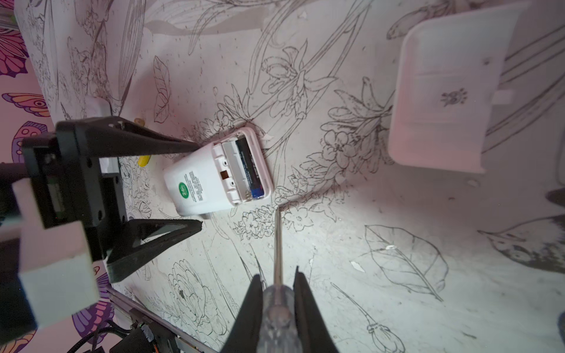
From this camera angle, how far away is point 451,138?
9.0 cm

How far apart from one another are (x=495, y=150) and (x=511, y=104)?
0.057 feet

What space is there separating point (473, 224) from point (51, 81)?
0.718 m

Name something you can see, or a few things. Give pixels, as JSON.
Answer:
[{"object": "screwdriver", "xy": [277, 241]}]

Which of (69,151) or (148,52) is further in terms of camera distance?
(148,52)

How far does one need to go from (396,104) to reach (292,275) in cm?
13.6

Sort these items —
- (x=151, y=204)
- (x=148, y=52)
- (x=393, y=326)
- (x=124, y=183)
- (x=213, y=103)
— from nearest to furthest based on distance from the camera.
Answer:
(x=393, y=326)
(x=213, y=103)
(x=148, y=52)
(x=151, y=204)
(x=124, y=183)

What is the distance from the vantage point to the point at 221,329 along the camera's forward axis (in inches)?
10.01

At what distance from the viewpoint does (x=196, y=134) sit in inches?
7.62

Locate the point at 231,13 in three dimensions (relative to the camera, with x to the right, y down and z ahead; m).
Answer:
(-0.033, -0.105, 0.141)

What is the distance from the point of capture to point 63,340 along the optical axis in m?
0.520

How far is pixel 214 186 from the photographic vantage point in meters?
0.166

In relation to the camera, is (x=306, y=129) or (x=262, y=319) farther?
(x=306, y=129)

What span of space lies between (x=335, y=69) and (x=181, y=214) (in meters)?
0.193

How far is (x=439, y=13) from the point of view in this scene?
0.275 feet

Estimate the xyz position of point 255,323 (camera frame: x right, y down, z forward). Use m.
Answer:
(-0.007, 0.044, 0.062)

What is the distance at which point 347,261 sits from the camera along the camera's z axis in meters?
0.133

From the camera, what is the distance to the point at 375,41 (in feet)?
0.323
